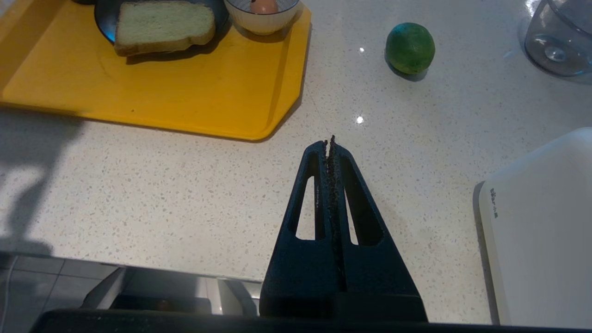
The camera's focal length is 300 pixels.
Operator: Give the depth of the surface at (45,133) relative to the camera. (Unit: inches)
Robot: 14.7 in
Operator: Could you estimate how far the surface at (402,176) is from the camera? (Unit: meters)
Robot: 0.385 m
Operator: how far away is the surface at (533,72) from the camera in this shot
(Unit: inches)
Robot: 19.1 in
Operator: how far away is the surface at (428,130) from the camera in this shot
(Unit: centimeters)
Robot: 42.0 cm
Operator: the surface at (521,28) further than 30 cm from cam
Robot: yes
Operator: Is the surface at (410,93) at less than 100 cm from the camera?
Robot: yes
